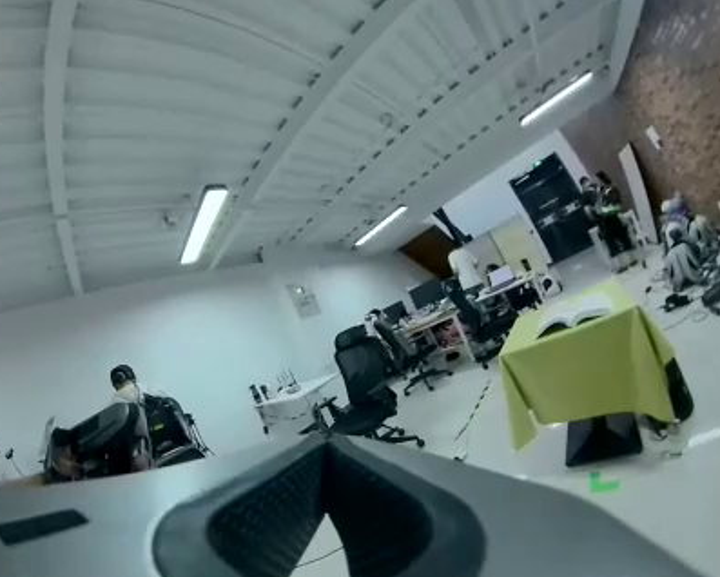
<question>Which is nearest the camera out of the spot at (356, 140) and the book at (575, 316)?</question>
<answer>The book at (575, 316)</answer>
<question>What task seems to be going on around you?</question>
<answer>It isn't clear that you're doing any task yet, but a few people seem to be working around the room.</answer>
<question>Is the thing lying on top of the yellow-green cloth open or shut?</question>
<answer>Open.</answer>
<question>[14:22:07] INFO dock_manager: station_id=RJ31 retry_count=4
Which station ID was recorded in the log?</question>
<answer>The log recorded station ID RJ31.</answer>
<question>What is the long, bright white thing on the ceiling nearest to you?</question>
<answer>It's a ceiling light.</answer>
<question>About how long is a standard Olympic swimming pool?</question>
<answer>An Olympic swimming pool is 50 metres long.</answer>
<question>Which is further off, the spot at (401, 127) or the spot at (305, 267)?</question>
<answer>The spot at (305, 267)</answer>
<question>So how far is the spot at (305, 267) from the book at (575, 316)?</question>
<answer>About 4.20 m</answer>
